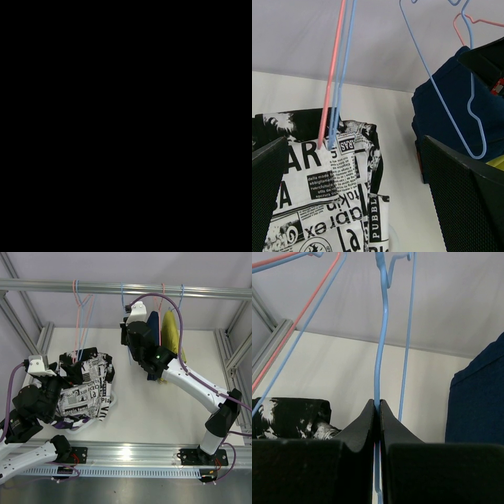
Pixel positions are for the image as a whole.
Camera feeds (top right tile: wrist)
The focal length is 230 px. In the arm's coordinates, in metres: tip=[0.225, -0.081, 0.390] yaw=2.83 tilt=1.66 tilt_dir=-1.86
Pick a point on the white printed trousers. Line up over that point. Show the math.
White printed trousers: pixel (326, 205)
Where the gripper would land: (316, 246)
Error right in the image ≈ 0.008 m
Error up in the image ≈ 0.056 m
Image right, in the arm's axes = (cos(yaw), sin(yaw)) = (cos(2.83), sin(2.83)) = (-0.952, 0.307)
Image up, in the arm's axes = (-sin(yaw), cos(yaw)) = (-0.307, -0.952)
Move = error right * image right + error up * image up = 0.008 * (-0.952, 0.307) + 0.056 * (-0.307, -0.952) = (-0.025, -0.051) m
Goal = tip + move = (0.225, -0.081) + (-0.025, -0.051) = (0.200, -0.132) m
Distance to move = sqrt((-0.025)^2 + (-0.051)^2) = 0.057 m
Lined up already (within 0.02 m)? 0.057 >= 0.02, so no
